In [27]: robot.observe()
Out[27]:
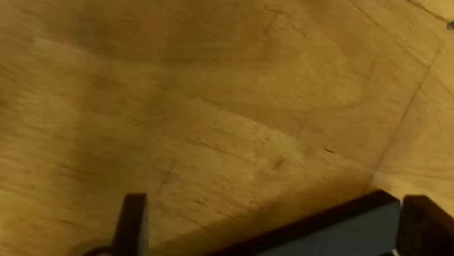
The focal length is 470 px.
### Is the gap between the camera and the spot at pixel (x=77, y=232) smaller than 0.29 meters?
Yes

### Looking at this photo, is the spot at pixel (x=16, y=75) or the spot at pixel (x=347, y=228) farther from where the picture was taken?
The spot at pixel (x=347, y=228)

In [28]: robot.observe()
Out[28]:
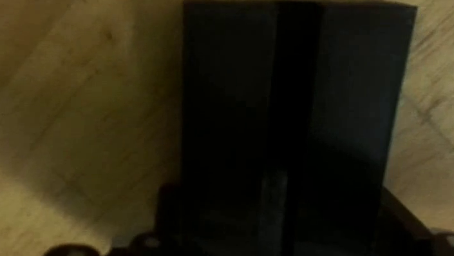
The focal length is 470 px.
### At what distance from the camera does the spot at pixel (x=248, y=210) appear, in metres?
0.140 meters

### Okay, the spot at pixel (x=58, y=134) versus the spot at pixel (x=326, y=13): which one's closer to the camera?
The spot at pixel (x=326, y=13)

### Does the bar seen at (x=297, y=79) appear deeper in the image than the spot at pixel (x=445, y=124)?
No

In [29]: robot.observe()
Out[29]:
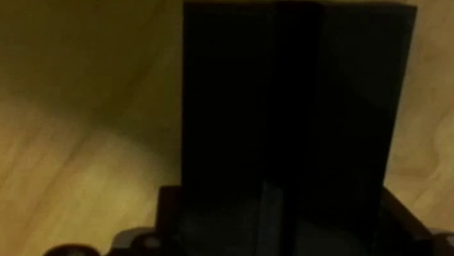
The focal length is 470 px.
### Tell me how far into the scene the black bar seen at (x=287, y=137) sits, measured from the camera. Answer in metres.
0.146 meters

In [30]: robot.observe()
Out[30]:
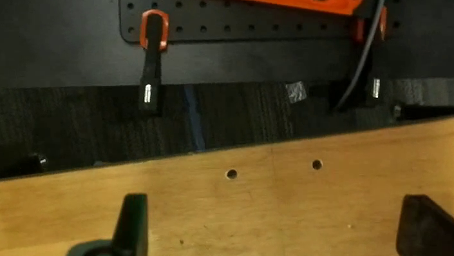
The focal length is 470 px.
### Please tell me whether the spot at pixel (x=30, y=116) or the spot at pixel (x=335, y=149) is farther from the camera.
The spot at pixel (x=30, y=116)

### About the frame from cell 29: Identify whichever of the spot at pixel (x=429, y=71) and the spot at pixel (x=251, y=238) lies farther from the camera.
The spot at pixel (x=429, y=71)

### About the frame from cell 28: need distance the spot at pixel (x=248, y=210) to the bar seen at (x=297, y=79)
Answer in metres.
0.041 meters

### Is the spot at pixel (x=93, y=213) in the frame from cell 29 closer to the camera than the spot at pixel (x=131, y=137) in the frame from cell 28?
No

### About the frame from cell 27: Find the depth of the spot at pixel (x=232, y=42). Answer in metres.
0.197 meters

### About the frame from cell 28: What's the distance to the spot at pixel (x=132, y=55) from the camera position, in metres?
0.145 meters

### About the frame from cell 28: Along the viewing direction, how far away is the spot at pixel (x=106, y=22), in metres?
0.140 meters

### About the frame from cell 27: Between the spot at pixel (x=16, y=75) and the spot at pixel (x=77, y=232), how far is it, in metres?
0.071 meters

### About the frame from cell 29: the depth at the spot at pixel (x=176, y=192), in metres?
0.155 meters

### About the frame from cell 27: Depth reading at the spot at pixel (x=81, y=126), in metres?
0.187 meters

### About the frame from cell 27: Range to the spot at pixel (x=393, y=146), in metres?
0.235 meters

